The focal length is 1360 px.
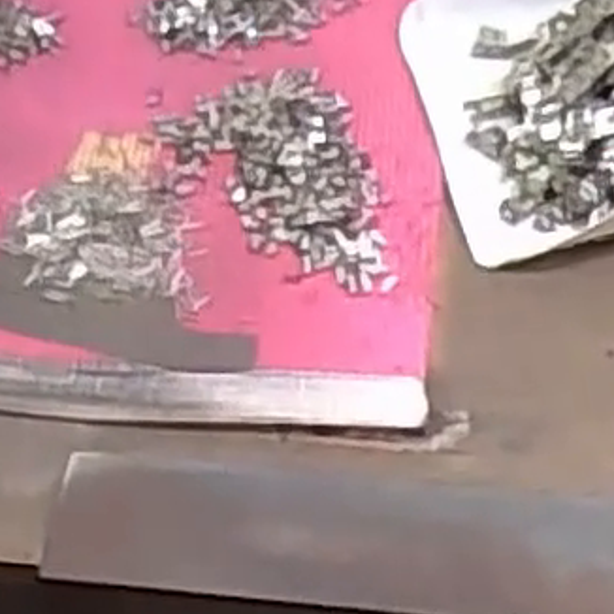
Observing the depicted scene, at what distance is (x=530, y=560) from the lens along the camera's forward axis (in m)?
0.464

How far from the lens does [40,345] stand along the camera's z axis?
522 mm

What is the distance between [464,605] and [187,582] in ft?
0.308

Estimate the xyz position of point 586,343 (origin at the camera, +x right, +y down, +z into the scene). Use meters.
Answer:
(0.108, 0.014, 0.524)

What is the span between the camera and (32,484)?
1.629 feet

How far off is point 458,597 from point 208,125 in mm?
233

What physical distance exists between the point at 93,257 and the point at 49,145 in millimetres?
65

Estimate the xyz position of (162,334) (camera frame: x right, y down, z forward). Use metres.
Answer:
(-0.054, 0.010, 0.523)

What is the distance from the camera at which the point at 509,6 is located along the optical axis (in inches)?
23.85

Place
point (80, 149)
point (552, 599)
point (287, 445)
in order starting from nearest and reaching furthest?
point (552, 599) → point (287, 445) → point (80, 149)

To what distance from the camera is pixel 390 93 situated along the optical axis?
1.959ft

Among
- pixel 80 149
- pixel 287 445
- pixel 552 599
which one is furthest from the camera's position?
pixel 80 149

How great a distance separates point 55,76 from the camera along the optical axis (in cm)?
61.0

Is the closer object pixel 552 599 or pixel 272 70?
pixel 552 599

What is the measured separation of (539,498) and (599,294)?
0.323ft

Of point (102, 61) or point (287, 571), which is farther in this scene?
point (102, 61)

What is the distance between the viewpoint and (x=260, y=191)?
0.556m

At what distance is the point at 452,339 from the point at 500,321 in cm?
2.3

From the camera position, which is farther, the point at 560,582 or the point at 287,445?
the point at 287,445

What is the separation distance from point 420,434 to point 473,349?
0.138 ft

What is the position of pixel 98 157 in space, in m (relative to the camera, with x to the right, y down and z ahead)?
(-0.087, -0.063, 0.572)

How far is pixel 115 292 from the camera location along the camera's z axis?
0.536 meters

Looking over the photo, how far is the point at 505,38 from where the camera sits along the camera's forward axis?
0.596m
